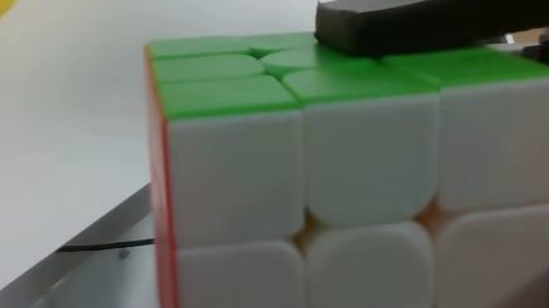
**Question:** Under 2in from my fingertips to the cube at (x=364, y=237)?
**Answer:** Yes

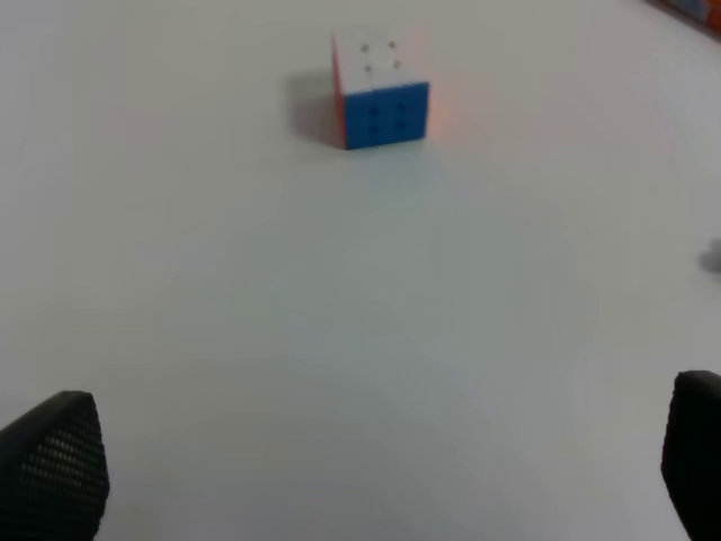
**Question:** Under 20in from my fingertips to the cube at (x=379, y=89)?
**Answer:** Yes

